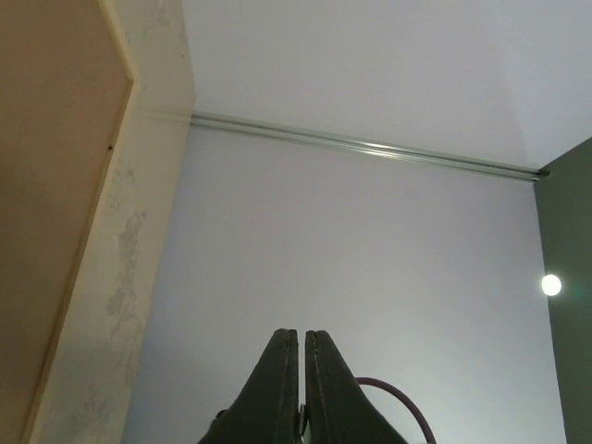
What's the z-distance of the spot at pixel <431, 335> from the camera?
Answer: about 81.2 cm
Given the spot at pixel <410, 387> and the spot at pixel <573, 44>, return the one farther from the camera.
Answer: the spot at pixel <410, 387>
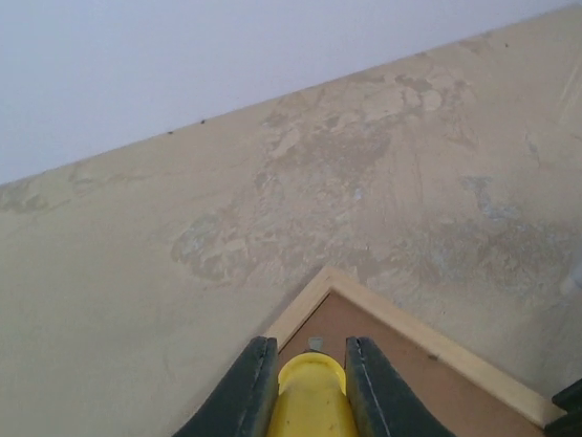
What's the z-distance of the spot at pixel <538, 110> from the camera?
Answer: about 44.1 cm
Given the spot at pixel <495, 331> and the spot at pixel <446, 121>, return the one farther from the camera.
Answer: the spot at pixel <446, 121>
